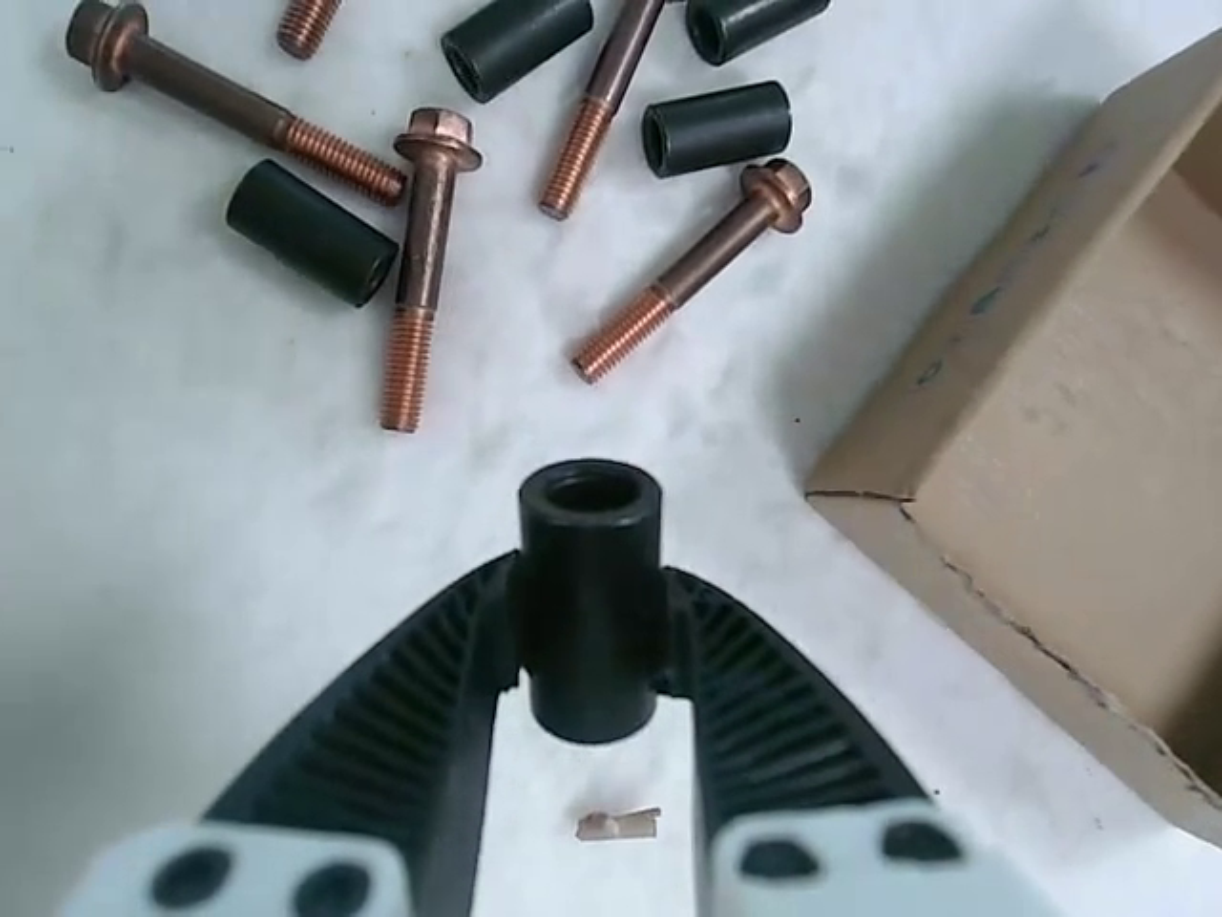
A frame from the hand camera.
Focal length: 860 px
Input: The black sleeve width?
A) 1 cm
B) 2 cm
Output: B) 2 cm
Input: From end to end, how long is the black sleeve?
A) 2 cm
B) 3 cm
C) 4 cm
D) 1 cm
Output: C) 4 cm
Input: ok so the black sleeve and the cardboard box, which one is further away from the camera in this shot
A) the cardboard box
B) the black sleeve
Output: A) the cardboard box
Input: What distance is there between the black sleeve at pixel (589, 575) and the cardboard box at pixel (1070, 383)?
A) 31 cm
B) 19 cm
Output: B) 19 cm
